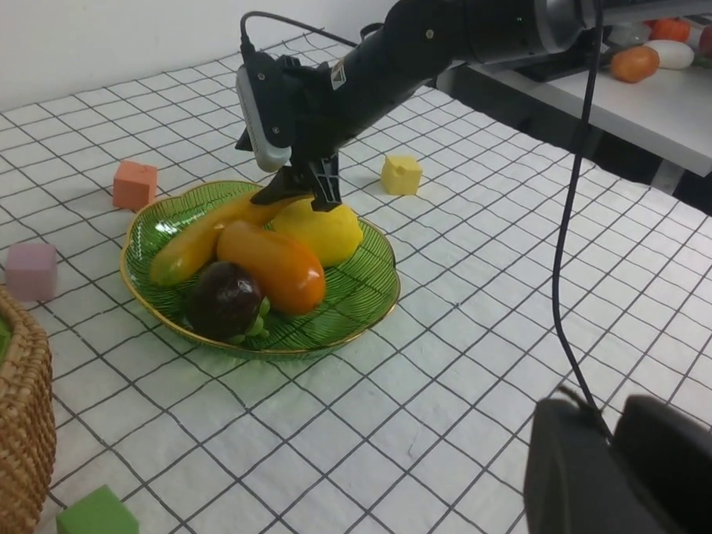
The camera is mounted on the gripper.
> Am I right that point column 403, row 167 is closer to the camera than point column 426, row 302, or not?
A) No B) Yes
A) No
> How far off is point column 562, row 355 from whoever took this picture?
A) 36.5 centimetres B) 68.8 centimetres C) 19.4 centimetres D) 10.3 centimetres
B) 68.8 centimetres
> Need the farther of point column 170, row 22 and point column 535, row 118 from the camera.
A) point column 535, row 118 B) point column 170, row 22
A) point column 535, row 118
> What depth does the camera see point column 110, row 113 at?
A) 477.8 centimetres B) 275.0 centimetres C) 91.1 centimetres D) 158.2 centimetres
C) 91.1 centimetres
